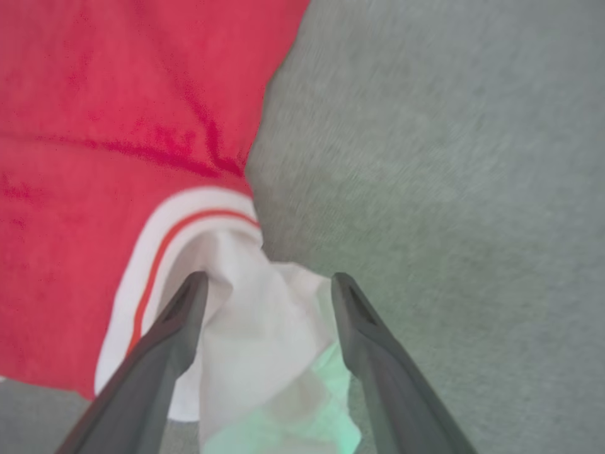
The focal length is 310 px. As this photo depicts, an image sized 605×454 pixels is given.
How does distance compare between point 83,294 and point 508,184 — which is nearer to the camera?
point 83,294

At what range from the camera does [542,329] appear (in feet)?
0.479

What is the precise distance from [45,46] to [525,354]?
0.251 metres

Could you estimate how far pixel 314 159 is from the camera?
5.39 inches

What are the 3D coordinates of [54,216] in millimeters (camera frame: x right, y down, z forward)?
(-106, -4, 120)

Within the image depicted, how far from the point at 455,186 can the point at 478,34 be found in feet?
0.232

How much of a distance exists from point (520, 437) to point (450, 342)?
5.6 centimetres

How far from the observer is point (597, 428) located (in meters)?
0.149

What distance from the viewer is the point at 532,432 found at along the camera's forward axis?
147 millimetres

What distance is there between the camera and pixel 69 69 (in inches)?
4.74

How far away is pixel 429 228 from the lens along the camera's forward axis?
14.1cm

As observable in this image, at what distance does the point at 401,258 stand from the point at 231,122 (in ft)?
0.304

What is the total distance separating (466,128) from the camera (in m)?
0.143

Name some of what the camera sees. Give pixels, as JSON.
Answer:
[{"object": "bunched white sleeve", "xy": [266, 340]}]

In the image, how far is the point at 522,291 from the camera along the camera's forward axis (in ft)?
0.475

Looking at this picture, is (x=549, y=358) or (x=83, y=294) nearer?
(x=83, y=294)

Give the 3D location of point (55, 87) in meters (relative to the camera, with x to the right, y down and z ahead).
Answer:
(-0.107, -0.061, 0.121)
